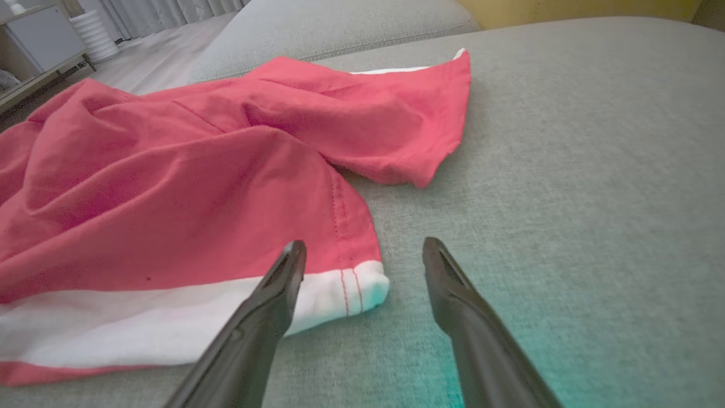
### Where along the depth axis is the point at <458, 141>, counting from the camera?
I'd estimate 15.3 centimetres.

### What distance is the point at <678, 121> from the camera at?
Looks like 16.0 centimetres.

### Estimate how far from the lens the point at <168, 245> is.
Looks like 12.7 centimetres.

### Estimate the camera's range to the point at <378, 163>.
15.2 centimetres.

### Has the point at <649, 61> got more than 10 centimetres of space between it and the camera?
Yes

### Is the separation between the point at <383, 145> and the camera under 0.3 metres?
Yes

